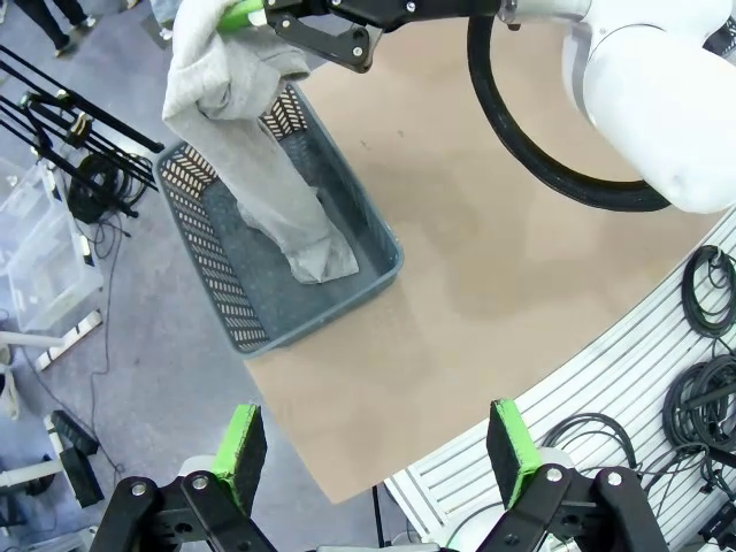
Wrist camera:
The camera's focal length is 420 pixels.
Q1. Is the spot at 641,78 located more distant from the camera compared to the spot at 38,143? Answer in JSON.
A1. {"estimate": false}

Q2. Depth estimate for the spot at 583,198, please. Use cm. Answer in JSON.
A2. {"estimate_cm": 25.7}

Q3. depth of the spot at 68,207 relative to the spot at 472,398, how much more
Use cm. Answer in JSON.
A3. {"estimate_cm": 109.2}

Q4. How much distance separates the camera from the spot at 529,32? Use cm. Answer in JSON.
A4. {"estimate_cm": 61.0}

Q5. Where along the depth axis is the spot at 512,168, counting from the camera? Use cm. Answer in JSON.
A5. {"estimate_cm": 57.6}

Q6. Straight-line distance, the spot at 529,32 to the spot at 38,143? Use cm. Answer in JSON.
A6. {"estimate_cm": 134.7}

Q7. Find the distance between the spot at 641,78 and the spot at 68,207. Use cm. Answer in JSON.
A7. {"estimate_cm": 216.9}

